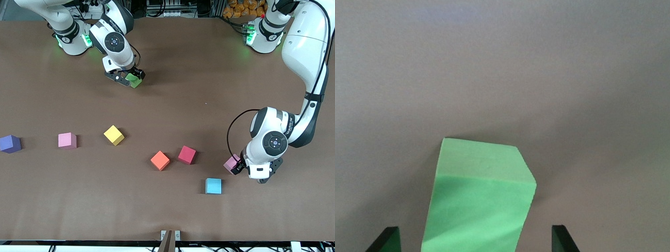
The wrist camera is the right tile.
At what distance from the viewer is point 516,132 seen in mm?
200

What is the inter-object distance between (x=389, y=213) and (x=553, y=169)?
13.8cm

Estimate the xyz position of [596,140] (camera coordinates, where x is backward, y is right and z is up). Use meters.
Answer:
(-0.212, 0.077, -0.012)

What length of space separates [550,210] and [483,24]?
6.33 inches

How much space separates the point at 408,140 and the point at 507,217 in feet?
0.308

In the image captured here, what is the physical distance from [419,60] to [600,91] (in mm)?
135

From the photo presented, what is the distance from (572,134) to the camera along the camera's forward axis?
0.207 metres

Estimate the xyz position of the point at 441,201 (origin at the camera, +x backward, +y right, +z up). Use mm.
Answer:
(-138, -33, -41)

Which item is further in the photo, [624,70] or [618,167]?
[618,167]

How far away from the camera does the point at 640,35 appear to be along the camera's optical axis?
19.4 centimetres

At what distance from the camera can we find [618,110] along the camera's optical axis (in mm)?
208

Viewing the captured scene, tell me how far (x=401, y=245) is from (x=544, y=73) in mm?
183

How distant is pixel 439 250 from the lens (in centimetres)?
14.6

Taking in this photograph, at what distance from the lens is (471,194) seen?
0.139 metres

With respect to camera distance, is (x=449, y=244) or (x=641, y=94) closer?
(x=449, y=244)

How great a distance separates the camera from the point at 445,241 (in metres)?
0.145

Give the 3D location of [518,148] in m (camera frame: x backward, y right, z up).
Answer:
(-0.203, 0.012, -0.018)

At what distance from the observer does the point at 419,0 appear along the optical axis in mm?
165

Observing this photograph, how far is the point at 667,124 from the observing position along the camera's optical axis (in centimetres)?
22.0

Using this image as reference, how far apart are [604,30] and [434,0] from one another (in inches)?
4.70

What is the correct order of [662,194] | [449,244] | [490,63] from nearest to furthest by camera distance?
1. [449,244]
2. [490,63]
3. [662,194]

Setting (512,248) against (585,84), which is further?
(585,84)

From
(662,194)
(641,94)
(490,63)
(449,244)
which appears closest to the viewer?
(449,244)
